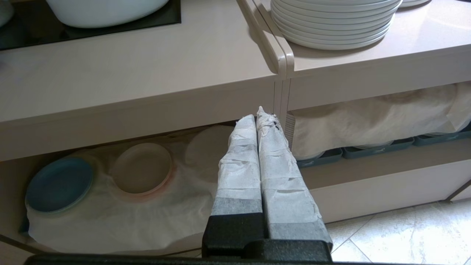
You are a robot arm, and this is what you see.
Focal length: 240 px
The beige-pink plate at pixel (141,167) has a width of 8 inches.
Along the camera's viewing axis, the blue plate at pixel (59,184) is 31 inches out.
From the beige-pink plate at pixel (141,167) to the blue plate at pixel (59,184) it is 11 inches.
